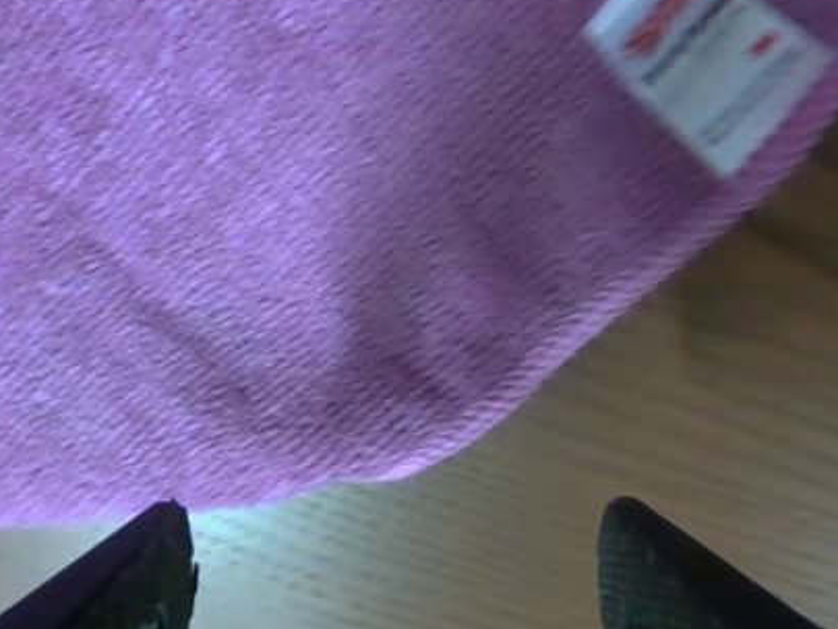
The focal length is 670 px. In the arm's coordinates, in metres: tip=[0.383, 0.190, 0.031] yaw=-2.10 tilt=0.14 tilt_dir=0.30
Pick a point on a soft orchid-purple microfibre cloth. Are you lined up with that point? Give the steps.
Soft orchid-purple microfibre cloth: pixel (201, 203)
Where the gripper would land: (407, 426)
Gap right in the image ≈ -0.039 m
Gap up in the image ≈ 0.041 m
Image right, in the arm's axes = (cos(yaw), sin(yaw)) = (cos(-2.10), sin(-2.10)) = (-0.505, -0.863)
Image up, in the arm's axes = (-sin(yaw), cos(yaw)) = (0.863, -0.505)
Move = gap right × image right + gap up × image up = -0.039 × (-0.505, -0.863) + 0.041 × (0.863, -0.505) = (0.055, 0.013) m
Goal = tip + move = (0.383, 0.190) + (0.055, 0.013) = (0.438, 0.203) m
Length of the move = √(0.055² + 0.013²) = 0.057 m
Lined up (within 0.02 m)? 0.057 ≥ 0.02, so no
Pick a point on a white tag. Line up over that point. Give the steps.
White tag: pixel (716, 61)
Where the gripper would land: (407, 426)
Gap right in the image ≈ 0.046 m
Gap up in the image ≈ 0.066 m
Image right, in the arm's axes = (cos(yaw), sin(yaw)) = (cos(-2.10), sin(-2.10)) = (-0.505, -0.863)
Image up, in the arm's axes = (-sin(yaw), cos(yaw)) = (0.863, -0.505)
Move = gap right × image right + gap up × image up = 0.046 × (-0.505, -0.863) + 0.066 × (0.863, -0.505) = (0.034, -0.073) m
Goal = tip + move = (0.383, 0.190) + (0.034, -0.073) = (0.417, 0.117) m
Length of the move = √(0.034² + (-0.073)²) = 0.081 m
Lined up before moving (within 0.02 m)? 0.081 ≥ 0.02, so no
